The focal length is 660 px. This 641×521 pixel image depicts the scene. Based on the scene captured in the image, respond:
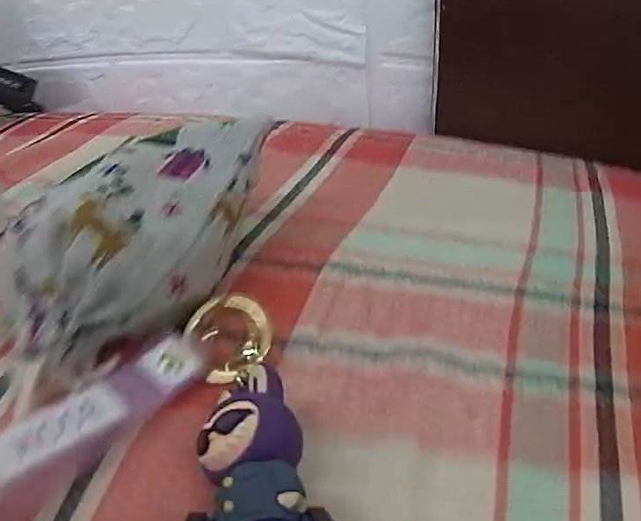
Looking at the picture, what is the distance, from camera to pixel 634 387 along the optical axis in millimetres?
199

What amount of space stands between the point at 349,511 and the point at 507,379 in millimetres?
73

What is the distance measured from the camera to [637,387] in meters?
0.199

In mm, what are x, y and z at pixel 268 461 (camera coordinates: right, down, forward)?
(-12, 45, 143)

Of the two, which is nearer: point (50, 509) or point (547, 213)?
point (50, 509)

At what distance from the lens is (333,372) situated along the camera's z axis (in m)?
0.207

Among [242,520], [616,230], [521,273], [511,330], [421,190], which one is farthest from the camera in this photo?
[421,190]

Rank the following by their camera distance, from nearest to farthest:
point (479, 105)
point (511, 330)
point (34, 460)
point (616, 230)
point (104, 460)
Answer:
point (34, 460)
point (104, 460)
point (511, 330)
point (616, 230)
point (479, 105)

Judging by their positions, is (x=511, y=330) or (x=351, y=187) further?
(x=351, y=187)

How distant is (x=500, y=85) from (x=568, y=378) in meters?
0.241

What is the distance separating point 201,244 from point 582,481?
0.147 meters

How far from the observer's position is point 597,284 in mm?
252

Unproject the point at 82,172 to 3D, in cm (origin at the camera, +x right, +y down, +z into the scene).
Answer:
(-9.0, -3.6, 24.1)

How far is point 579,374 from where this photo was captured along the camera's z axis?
0.671 ft

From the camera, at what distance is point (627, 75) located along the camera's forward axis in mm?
359

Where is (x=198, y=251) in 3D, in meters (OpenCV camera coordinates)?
(-0.042, -0.004, 0.227)

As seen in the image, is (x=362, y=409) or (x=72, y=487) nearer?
(x=72, y=487)

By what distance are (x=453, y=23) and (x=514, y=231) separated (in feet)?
0.532

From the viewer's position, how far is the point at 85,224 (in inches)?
7.89

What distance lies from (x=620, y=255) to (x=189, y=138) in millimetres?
192

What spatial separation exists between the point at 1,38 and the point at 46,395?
0.417 metres

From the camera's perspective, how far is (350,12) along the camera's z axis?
0.412 meters

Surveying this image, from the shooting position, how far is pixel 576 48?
36.3 centimetres
